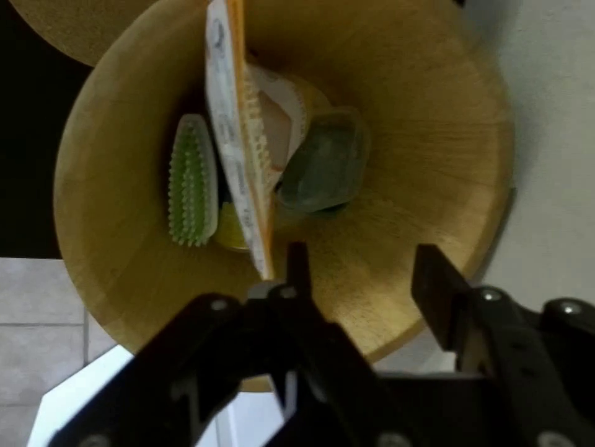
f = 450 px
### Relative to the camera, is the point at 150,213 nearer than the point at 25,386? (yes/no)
Yes

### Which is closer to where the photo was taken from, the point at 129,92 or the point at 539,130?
The point at 129,92

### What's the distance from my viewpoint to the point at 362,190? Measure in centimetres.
41.6 cm

